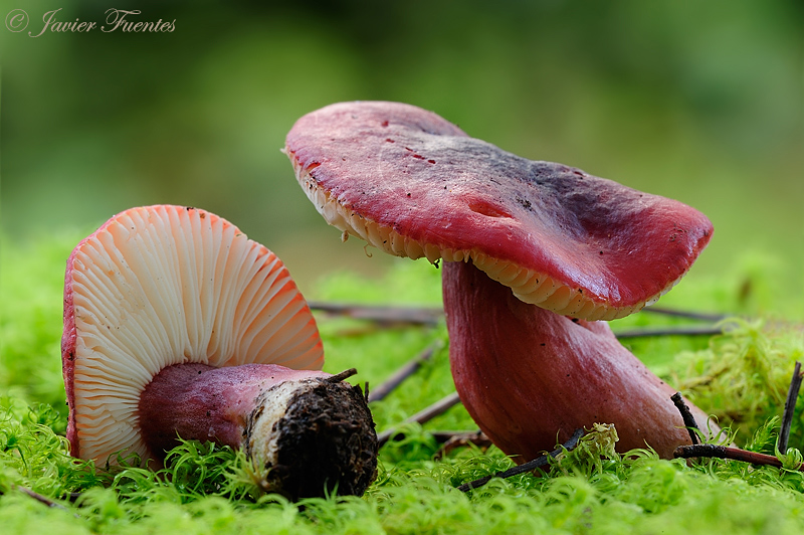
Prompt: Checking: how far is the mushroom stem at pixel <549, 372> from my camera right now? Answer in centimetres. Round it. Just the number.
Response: 17

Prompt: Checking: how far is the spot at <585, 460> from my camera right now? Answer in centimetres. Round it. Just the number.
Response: 16

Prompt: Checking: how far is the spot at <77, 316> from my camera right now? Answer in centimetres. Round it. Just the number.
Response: 16

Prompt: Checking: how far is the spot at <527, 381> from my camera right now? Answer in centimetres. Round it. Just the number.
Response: 17

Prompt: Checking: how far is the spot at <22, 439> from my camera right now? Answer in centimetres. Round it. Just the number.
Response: 17

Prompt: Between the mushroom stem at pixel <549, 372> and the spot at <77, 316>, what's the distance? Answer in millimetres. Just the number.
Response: 78

